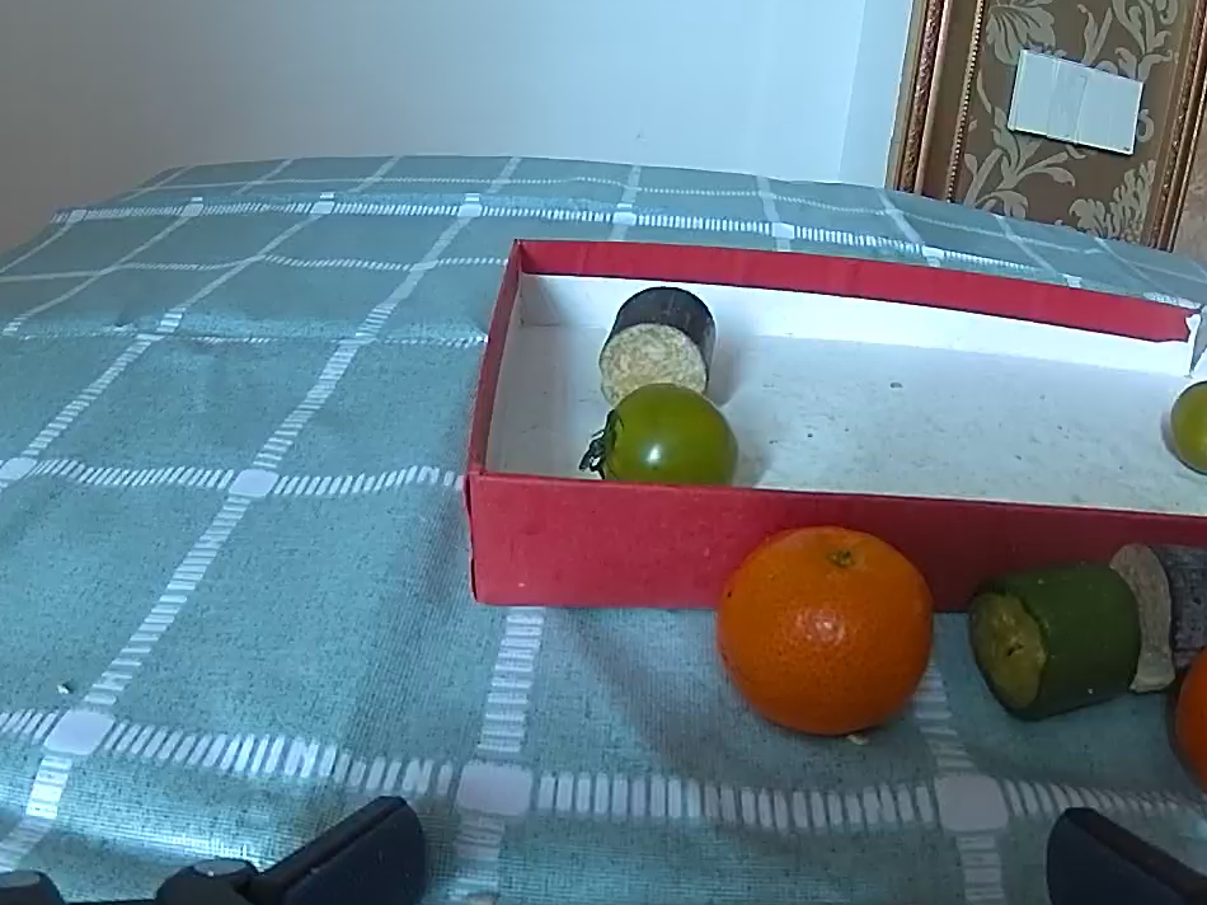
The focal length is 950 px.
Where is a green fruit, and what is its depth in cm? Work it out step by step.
Location: (667, 435)
Opposite edges: (604, 430), (733, 436)
Apparent size = √((733 − 604)² + (436 − 430)²) = 129 px
Physical size ≈ 3.2 cm
Depth = focal length × physical size ÷ apparent size = 950 × 3.2 ÷ 129 = 23.6 cm
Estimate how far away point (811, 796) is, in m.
0.177
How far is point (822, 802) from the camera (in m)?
0.176
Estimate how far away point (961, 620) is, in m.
0.227
